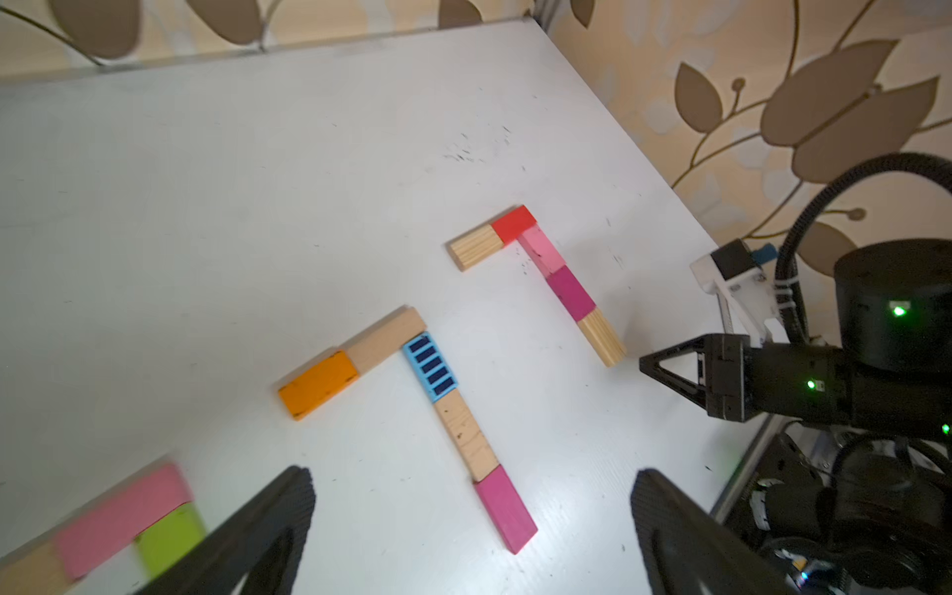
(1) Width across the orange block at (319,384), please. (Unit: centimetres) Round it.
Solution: Close to 3 centimetres.
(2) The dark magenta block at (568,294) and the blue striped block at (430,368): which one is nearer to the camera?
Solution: Pretty sure it's the blue striped block.
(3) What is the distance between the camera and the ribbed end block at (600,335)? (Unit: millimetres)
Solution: Looks like 384 millimetres.
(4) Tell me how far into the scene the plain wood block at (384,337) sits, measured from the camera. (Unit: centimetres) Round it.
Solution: Roughly 31 centimetres.
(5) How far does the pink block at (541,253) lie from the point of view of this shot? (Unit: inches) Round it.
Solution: Around 16 inches.
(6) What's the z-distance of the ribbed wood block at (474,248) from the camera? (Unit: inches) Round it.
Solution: The ribbed wood block at (474,248) sits about 15 inches away.
